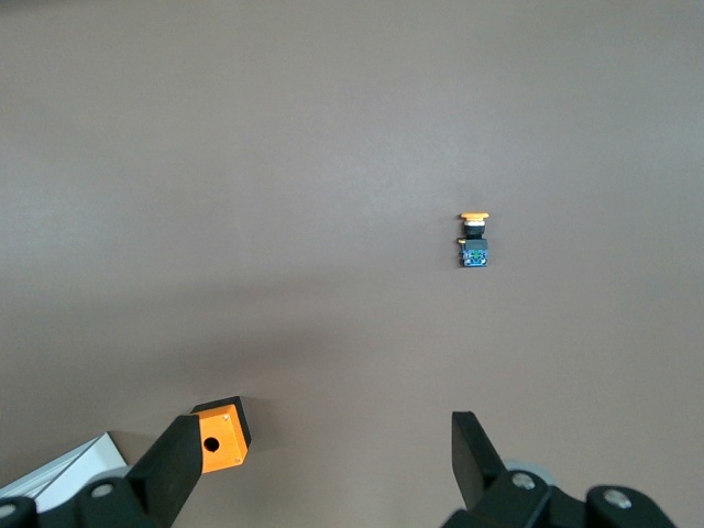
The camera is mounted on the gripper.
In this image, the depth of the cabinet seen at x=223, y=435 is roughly fifty-nine centimetres.
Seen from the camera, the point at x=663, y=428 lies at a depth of sixty-seven centimetres.
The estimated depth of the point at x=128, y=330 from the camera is sixty-three centimetres.
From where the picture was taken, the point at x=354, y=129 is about sixty-one centimetres away.
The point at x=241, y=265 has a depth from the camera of sixty-three centimetres.
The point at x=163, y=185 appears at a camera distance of sixty-one centimetres.
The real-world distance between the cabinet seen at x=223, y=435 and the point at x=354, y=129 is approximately forty-seven centimetres.
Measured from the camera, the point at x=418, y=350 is sixty-five centimetres away.
